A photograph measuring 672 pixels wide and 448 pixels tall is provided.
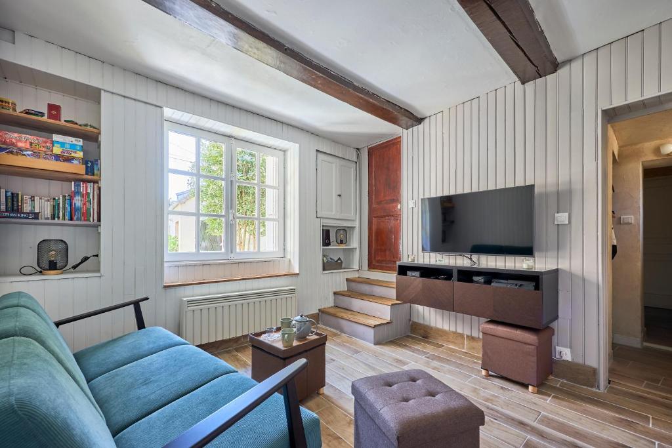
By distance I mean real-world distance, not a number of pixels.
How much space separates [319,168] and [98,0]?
2.70 metres

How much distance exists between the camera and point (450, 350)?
3090 mm

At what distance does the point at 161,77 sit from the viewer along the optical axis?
2.74m

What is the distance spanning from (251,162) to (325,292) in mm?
1986

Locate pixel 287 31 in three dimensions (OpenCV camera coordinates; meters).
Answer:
(-0.34, -1.38, 2.16)

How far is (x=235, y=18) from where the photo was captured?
78.0 inches

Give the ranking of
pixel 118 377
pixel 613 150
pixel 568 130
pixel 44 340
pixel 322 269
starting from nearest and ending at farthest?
pixel 44 340 < pixel 118 377 < pixel 568 130 < pixel 613 150 < pixel 322 269

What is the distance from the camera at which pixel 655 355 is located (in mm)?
2881

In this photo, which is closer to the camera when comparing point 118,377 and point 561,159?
point 118,377

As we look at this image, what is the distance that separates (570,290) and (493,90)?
1.93 m

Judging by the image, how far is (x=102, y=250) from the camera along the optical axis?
2510 millimetres

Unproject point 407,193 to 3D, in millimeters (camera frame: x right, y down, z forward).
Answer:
(896, -380, 3809)

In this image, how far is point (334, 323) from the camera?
3844mm

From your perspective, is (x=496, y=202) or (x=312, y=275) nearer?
(x=496, y=202)

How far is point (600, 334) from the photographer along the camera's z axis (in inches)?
90.5

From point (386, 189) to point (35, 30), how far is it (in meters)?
3.64

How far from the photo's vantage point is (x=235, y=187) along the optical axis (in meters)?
3.54

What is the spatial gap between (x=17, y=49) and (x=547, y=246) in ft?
14.2

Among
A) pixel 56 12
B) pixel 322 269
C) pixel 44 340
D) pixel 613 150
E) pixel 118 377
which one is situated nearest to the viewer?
pixel 44 340

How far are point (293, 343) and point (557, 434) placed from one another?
1.66 m

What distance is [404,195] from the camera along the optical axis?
384cm

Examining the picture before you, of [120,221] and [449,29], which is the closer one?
[449,29]

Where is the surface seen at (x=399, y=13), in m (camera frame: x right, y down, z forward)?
(0.42, -1.38, 1.99)
